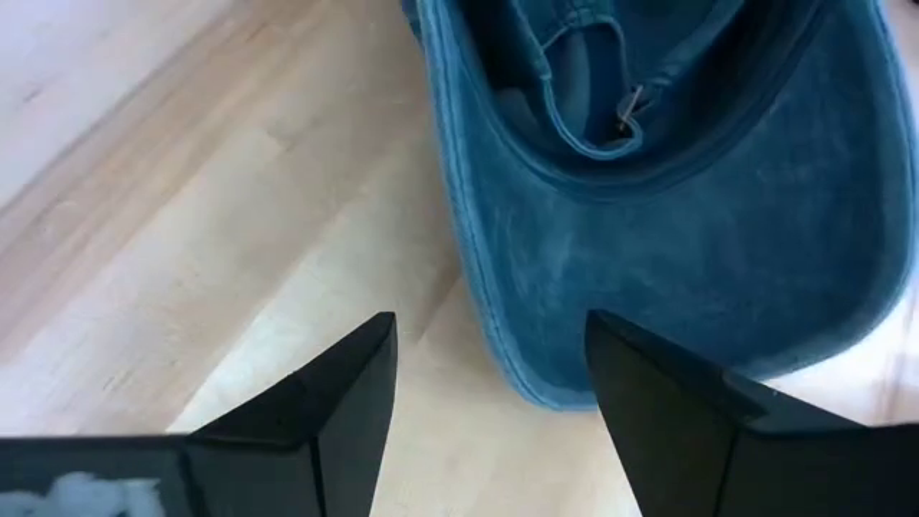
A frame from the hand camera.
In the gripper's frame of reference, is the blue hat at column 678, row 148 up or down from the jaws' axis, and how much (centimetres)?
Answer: 3.3 up
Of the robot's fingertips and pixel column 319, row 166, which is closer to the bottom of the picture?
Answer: the robot's fingertips
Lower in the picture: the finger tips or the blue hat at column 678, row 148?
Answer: the finger tips
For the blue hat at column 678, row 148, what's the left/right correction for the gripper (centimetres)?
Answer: 7.3 right
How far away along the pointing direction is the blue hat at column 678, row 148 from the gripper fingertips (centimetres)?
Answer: 8.3
